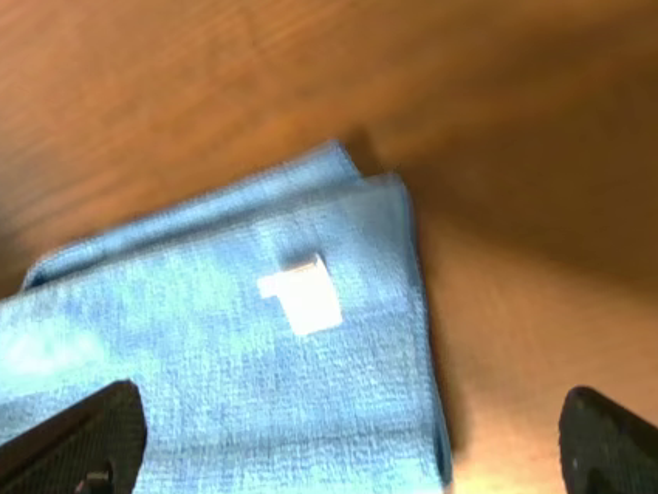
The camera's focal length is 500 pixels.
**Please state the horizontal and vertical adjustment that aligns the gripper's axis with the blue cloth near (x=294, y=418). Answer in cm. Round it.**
Go 2 centimetres to the left and 8 centimetres down.

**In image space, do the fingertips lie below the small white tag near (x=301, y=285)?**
Yes.

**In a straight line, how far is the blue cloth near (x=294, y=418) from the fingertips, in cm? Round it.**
11 centimetres in a straight line.

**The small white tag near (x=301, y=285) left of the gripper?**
yes

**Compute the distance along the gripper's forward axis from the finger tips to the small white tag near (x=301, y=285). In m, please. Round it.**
The small white tag near (x=301, y=285): 0.09 metres.

